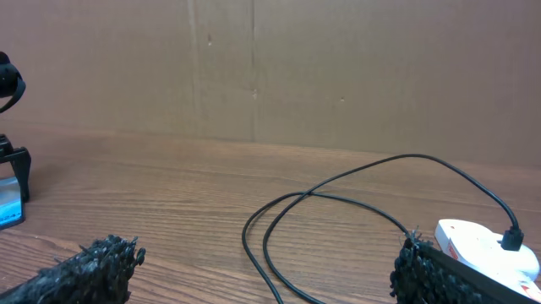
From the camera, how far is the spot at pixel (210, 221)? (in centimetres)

39.9 centimetres.

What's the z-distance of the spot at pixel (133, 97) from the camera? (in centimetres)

69.5 centimetres.

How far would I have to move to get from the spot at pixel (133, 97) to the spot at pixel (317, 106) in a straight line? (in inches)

18.1 inches.

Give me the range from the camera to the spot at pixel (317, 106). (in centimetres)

60.5 centimetres.

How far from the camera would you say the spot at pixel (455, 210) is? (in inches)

16.6 inches.

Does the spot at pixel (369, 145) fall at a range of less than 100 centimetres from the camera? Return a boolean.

True

